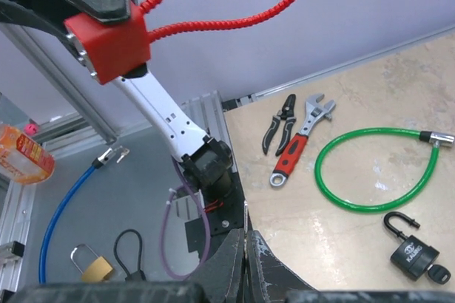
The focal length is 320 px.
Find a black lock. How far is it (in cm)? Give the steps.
Pixel: (413, 258)
Endpoints: (394, 263), (423, 243)
Apparent size = √((423 - 394)² + (263 - 243)²) = 35 px
True size ≈ 5.3 cm
Distance = focal length · true size / apparent size = 320 · 5.3 / 35 = 48.5 cm
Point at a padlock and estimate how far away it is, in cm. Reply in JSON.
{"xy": [98, 273], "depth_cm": 60.7}
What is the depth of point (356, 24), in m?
0.753
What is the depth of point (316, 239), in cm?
56.5
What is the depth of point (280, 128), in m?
0.715
